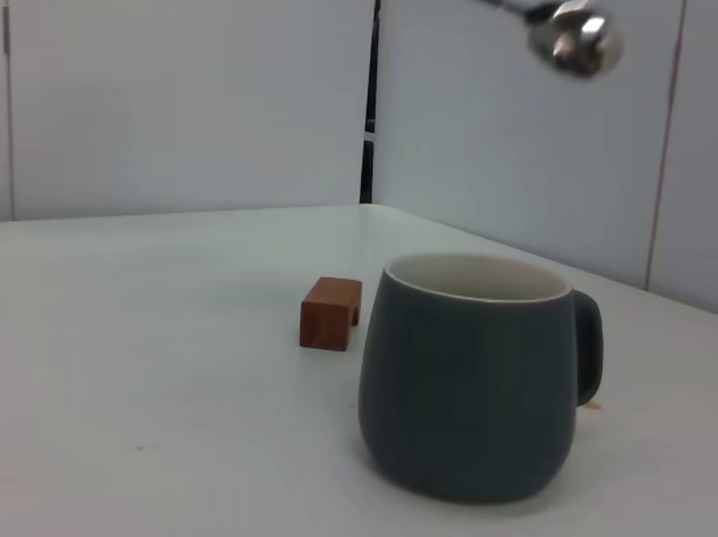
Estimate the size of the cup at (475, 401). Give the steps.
True span ≈ 11.2 cm
Edge pixels: (459, 503), (500, 257)
Span in the image = √((500 − 459)² + (503 − 257)²) = 249 px
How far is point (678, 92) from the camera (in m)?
0.633
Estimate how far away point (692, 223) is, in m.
0.631
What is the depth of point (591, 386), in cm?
38.0
